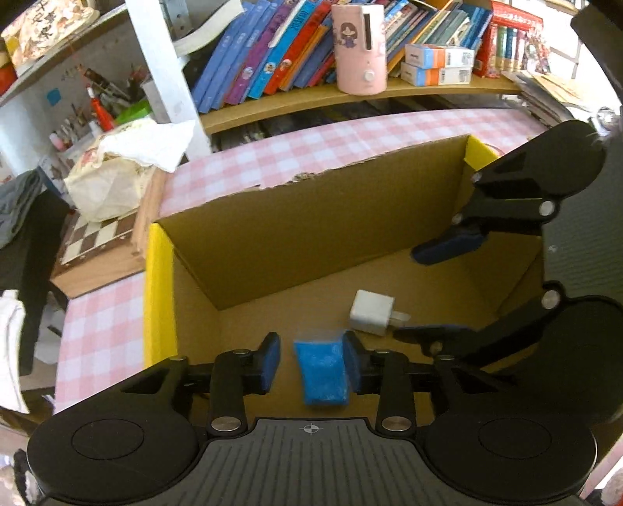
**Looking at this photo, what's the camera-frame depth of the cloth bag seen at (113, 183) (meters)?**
~0.246 meters.

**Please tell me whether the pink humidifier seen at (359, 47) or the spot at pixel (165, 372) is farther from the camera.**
The pink humidifier seen at (359, 47).

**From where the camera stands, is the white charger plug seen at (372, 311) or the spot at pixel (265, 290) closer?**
The white charger plug seen at (372, 311).

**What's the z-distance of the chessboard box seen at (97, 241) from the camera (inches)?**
~10.7 inches.

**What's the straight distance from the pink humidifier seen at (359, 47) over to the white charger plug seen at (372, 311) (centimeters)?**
~39.5 centimeters.

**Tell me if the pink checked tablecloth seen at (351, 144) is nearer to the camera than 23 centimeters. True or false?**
False.

